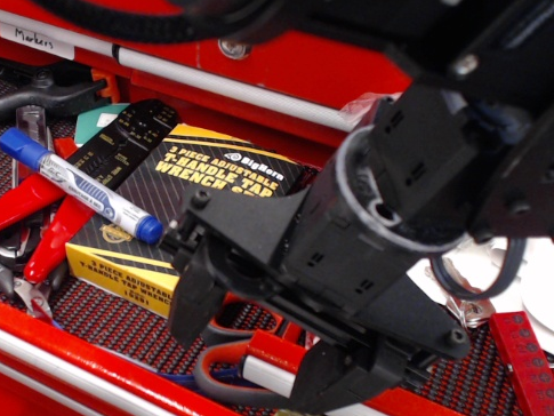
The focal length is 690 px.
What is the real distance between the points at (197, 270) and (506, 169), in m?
0.104
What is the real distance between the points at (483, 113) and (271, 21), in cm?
7.9
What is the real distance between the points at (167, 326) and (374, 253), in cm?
9.3
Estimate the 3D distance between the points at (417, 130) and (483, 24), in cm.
5.0
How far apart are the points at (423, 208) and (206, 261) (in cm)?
7.8
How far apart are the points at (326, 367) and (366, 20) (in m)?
0.171
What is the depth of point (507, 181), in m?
0.146
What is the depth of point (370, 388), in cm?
23.1
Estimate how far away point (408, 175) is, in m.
0.167
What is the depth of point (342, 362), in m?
0.249
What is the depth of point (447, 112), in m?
0.155
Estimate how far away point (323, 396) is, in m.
0.247
